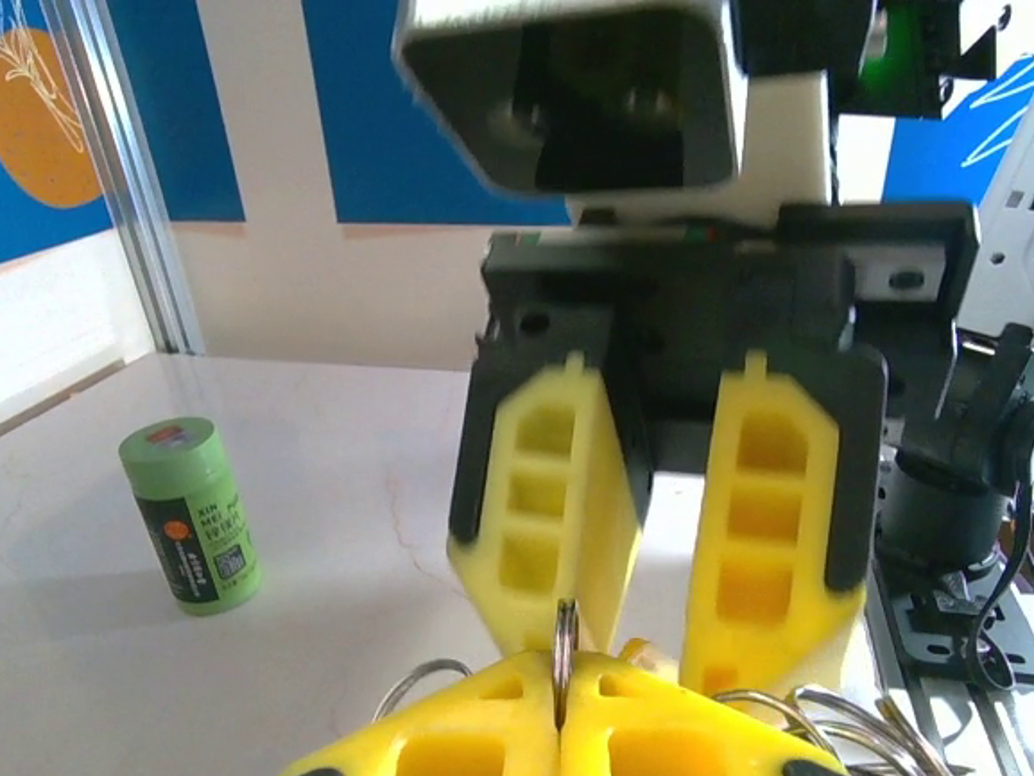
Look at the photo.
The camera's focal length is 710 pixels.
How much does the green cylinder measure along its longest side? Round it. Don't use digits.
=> twelve centimetres
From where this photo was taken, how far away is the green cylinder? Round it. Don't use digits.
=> thirty-eight centimetres
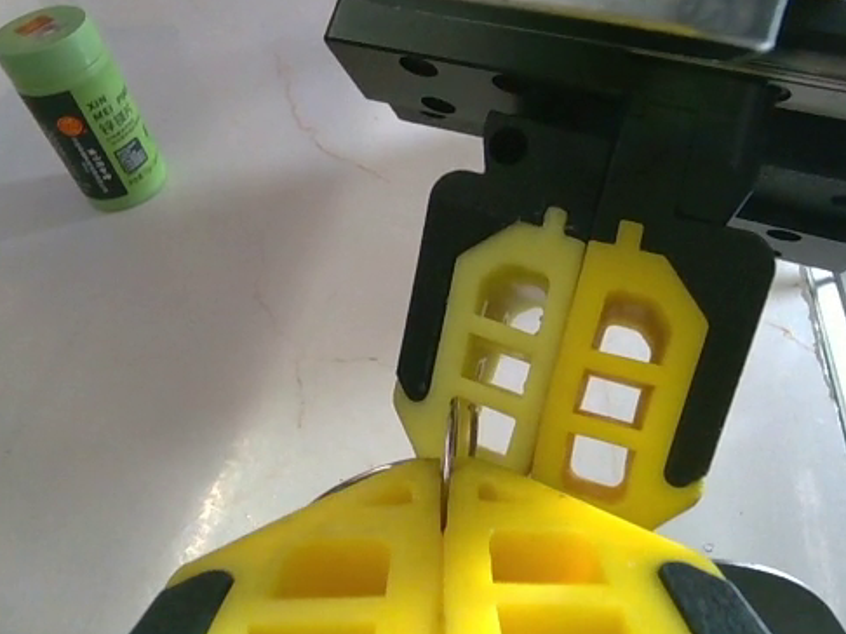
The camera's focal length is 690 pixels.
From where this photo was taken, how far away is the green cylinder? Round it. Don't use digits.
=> thirty-six centimetres
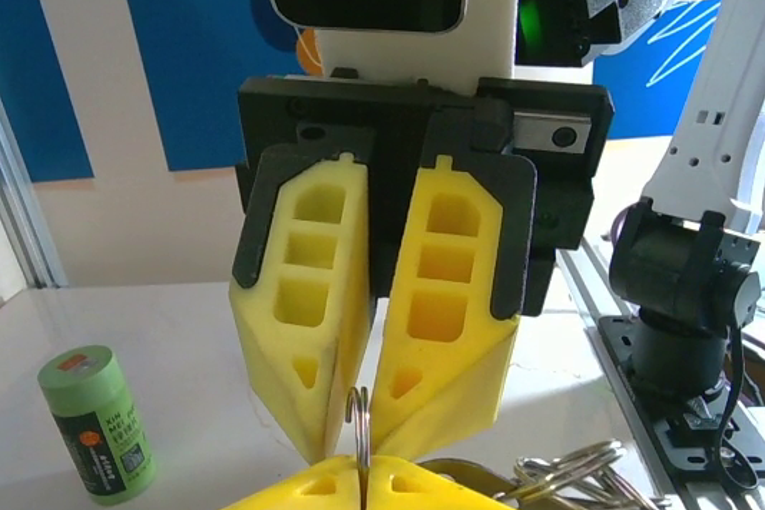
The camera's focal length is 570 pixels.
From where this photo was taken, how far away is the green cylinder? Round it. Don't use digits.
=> thirty-seven centimetres
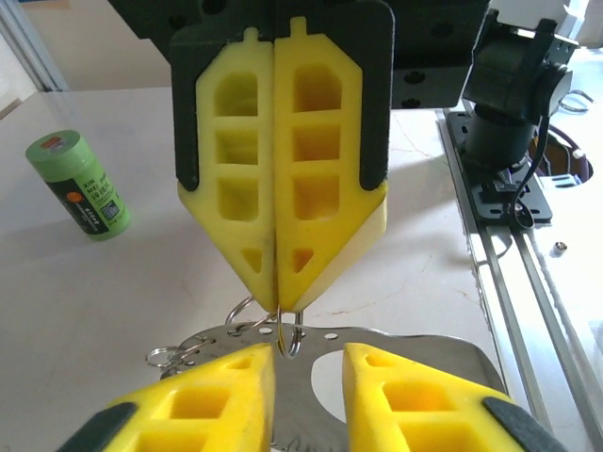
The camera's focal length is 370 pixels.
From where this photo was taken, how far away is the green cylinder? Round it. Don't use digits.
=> thirty-four centimetres
